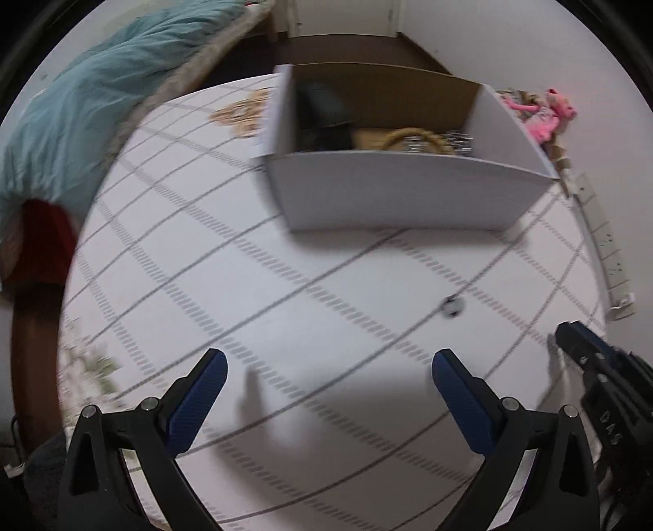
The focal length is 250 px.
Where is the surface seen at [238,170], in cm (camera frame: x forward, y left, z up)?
(19.2, 7.7, 9.2)

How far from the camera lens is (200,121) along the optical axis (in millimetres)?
227

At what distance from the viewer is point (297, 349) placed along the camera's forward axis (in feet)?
0.465

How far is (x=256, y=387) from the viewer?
134 millimetres

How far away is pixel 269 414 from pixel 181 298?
97mm

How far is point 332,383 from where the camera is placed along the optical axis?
134 millimetres

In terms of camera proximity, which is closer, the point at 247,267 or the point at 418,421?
the point at 418,421

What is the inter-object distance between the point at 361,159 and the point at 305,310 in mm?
91

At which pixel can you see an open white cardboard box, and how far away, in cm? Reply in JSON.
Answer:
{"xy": [400, 196], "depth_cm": 13.2}

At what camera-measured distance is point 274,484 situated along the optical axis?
111 millimetres

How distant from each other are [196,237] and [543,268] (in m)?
0.286

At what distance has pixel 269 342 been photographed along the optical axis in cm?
14.3

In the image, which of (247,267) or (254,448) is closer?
(254,448)

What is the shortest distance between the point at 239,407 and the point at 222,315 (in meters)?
0.059

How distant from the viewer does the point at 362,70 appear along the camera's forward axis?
14.8 centimetres

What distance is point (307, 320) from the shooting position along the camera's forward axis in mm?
148

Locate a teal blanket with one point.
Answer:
(74, 119)

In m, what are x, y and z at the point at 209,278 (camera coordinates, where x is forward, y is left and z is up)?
(0.158, 0.081, 0.000)

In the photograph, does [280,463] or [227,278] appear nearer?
[280,463]
